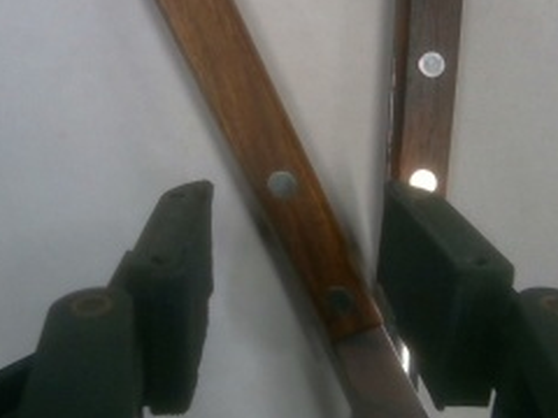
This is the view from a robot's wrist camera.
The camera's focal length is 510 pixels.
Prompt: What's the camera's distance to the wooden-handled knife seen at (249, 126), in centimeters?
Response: 11.0 cm

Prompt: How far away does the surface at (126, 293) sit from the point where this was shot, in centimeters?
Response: 6.6 cm

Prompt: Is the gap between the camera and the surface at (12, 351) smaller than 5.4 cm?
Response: Nope

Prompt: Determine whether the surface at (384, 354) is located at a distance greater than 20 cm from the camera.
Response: Nope

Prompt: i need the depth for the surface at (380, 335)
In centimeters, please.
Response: 9.6 cm

